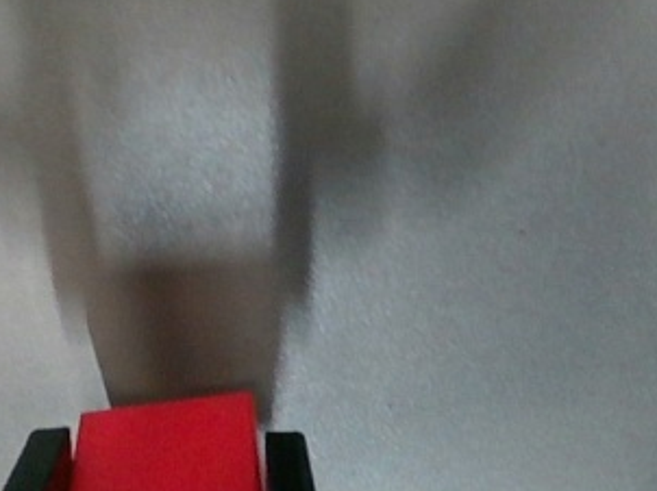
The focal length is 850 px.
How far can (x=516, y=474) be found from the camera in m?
0.211

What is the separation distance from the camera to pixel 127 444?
0.507 ft

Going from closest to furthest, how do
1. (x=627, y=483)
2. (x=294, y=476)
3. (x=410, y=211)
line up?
(x=294, y=476)
(x=410, y=211)
(x=627, y=483)

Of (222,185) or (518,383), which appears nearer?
(222,185)

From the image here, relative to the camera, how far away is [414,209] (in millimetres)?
167

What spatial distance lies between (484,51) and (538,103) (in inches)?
0.59

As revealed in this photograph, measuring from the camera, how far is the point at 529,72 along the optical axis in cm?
15.3

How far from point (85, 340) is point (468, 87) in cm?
9.5

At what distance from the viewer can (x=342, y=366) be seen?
188 millimetres

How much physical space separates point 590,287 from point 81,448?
106mm

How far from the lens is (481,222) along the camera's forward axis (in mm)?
170

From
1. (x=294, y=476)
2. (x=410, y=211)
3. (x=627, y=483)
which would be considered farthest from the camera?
(x=627, y=483)

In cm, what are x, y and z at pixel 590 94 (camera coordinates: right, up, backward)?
(4.7, 2.8, -15.6)

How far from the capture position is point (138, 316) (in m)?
0.176

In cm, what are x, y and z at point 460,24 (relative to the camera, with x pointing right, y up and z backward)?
(2.3, 3.8, -14.6)

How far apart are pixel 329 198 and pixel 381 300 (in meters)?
0.028

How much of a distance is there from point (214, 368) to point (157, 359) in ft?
0.041

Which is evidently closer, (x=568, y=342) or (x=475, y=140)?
(x=475, y=140)

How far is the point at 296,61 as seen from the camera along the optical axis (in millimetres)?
147

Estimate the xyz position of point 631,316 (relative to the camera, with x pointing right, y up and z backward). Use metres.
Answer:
(0.063, -0.014, -0.186)

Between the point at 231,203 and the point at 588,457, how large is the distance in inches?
4.25

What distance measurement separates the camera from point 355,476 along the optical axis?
0.208 meters
